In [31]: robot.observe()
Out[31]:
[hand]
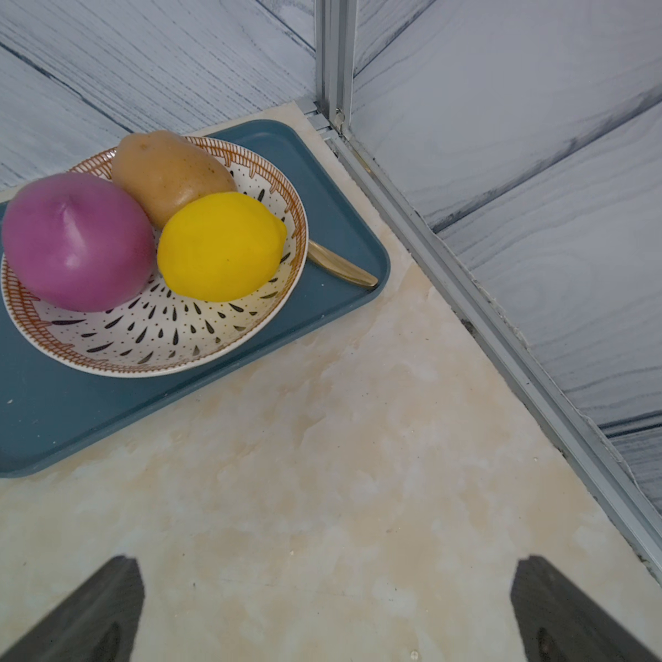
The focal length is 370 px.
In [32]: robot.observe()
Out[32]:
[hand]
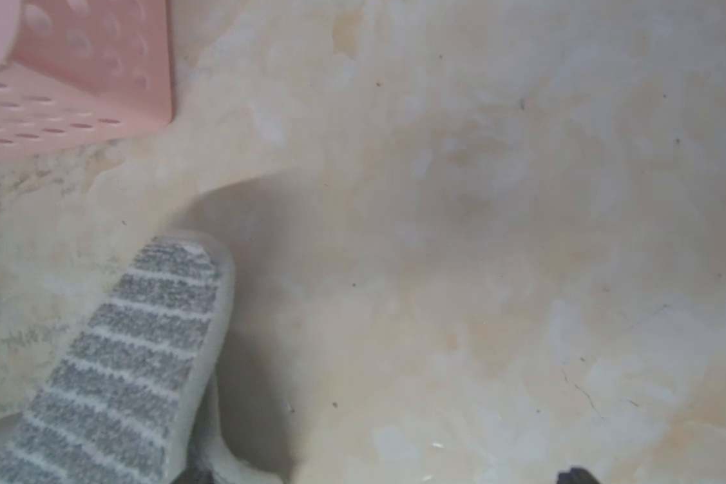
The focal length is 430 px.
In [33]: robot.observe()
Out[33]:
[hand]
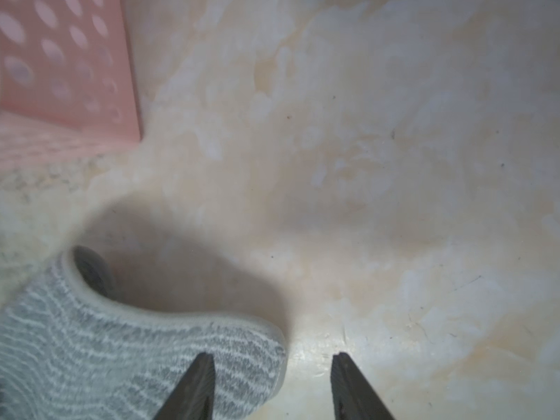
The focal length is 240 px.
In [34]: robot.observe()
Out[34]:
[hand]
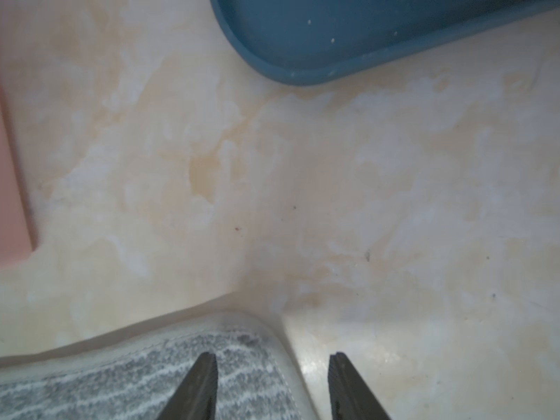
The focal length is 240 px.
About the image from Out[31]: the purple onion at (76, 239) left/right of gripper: Left.
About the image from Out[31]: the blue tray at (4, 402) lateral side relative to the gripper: Left.
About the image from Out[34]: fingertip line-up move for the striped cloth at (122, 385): Left by 83mm, then down by 40mm.
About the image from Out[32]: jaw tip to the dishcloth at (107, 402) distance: 130mm.
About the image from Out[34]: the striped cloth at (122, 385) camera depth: 122mm.
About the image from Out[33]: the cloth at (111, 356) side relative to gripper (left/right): Left.
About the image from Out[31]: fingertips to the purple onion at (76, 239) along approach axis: 149mm.
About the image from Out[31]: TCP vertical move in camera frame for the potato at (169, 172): Up.
